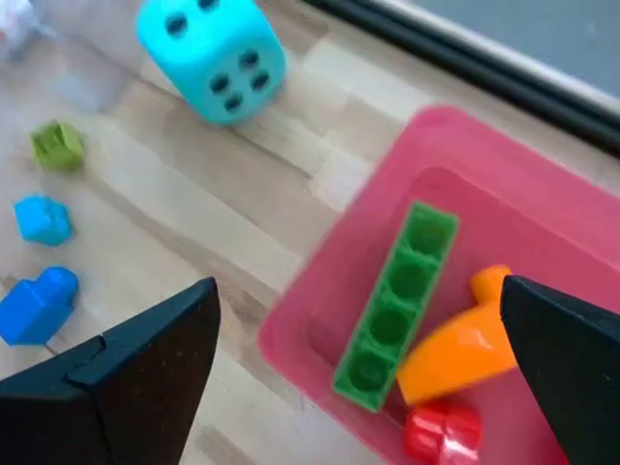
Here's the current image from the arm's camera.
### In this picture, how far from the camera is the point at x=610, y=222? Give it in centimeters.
25.9 cm.

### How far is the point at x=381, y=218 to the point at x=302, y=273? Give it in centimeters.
7.0 cm.

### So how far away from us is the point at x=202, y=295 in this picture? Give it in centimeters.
9.5 cm.

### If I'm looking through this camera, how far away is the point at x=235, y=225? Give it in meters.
0.332 m.

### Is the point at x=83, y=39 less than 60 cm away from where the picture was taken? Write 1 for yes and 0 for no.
1

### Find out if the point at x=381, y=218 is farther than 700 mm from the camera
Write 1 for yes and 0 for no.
0

